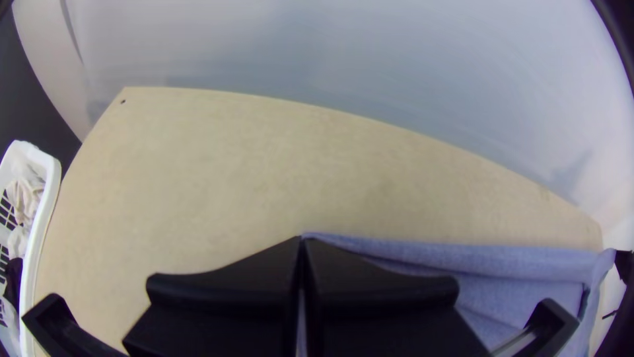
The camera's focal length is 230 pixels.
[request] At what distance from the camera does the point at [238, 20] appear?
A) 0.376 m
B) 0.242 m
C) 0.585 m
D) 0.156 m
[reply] B
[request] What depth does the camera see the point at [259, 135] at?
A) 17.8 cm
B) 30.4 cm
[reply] A
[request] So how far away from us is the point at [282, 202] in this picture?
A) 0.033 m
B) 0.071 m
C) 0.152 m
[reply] C
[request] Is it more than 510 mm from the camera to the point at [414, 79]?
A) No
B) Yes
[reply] A
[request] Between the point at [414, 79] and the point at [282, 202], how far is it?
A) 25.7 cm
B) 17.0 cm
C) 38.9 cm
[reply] A
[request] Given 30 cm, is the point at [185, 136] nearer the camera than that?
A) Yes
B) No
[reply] A
